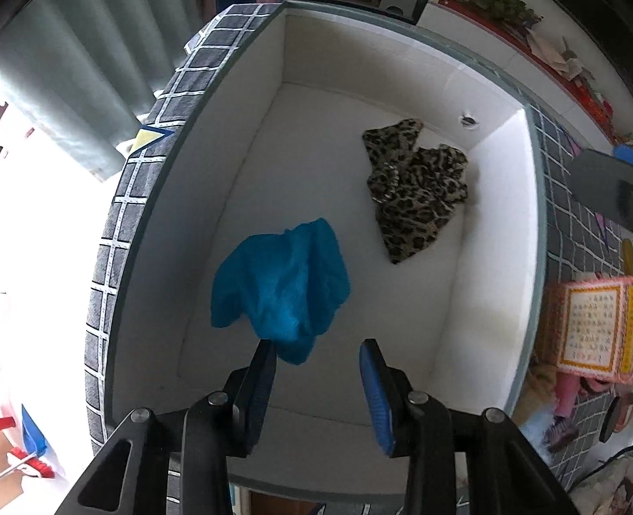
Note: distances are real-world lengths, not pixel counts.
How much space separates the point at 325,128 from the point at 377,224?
3.66 inches

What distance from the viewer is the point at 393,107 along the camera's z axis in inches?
8.61

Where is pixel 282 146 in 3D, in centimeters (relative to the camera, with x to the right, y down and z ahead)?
(-2.7, -8.9, 20.1)

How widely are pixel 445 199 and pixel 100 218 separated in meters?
1.000

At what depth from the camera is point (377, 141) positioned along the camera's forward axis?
205 millimetres

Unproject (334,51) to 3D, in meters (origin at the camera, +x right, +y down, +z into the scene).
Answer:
(0.016, -0.186, 0.187)

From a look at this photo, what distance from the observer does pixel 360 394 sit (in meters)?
0.182

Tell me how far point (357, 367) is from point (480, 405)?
94 mm

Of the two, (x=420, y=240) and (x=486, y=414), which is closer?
(x=486, y=414)

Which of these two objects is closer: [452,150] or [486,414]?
[486,414]

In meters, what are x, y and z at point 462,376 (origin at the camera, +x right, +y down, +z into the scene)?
(0.102, 0.081, 0.152)

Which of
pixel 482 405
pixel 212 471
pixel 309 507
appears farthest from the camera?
pixel 309 507

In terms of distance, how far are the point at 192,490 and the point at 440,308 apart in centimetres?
20.6

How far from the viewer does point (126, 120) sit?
1.943 feet

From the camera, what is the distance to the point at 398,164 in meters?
0.200

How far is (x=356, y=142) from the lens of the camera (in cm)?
20.9

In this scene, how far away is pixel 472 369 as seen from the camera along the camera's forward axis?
14.7 cm

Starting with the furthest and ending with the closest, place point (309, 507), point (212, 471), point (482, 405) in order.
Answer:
1. point (309, 507)
2. point (482, 405)
3. point (212, 471)

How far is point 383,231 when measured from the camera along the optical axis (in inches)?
7.72

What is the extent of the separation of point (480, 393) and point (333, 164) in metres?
0.196

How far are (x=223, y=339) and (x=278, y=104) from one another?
0.199 metres

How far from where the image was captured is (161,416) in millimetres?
65
